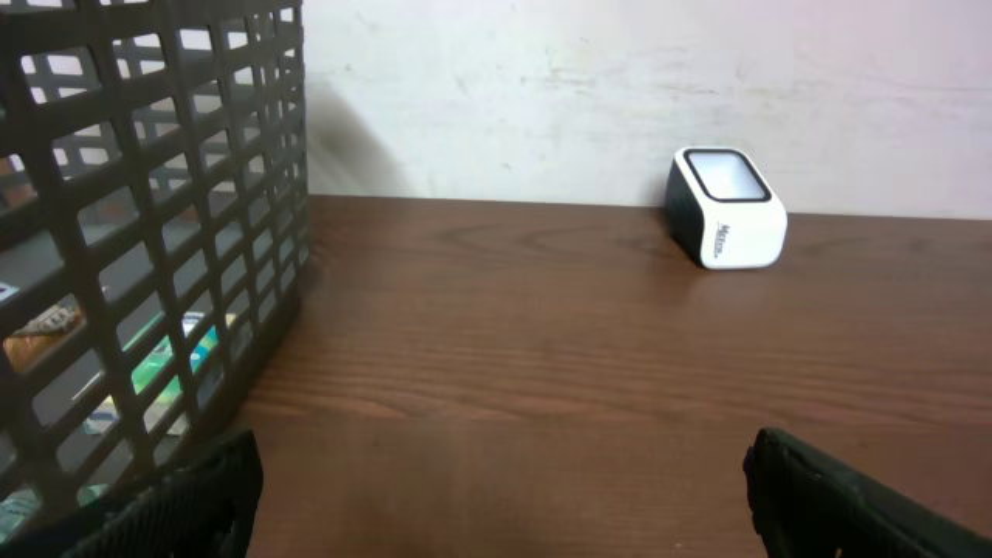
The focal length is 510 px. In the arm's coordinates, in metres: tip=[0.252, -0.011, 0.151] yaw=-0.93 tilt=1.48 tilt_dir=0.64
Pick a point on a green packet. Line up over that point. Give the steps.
Green packet: at (157, 361)
Where the gripper would land: below the picture
Gap right in the picture ≈ -0.141 m
Gap up in the picture ≈ 0.100 m
Picture right, in the arm's axes = (cos(yaw), sin(yaw)) = (cos(-0.93), sin(-0.93)) = (0.598, -0.802)
Picture up, in the arm's axes = (-sin(yaw), cos(yaw)) = (0.802, 0.598)
Move = gap right * picture right + gap up * picture up = -0.141 * (0.598, -0.802) + 0.100 * (0.802, 0.598) = (-0.004, 0.173) m
Target = tip + move = (0.252, -0.011) + (-0.004, 0.173) = (0.248, 0.162) m
Distance to move = sqrt((-0.004)^2 + 0.173^2) = 0.173 m
Lined up to begin with (within 0.02 m)? 0.173 >= 0.02, so no
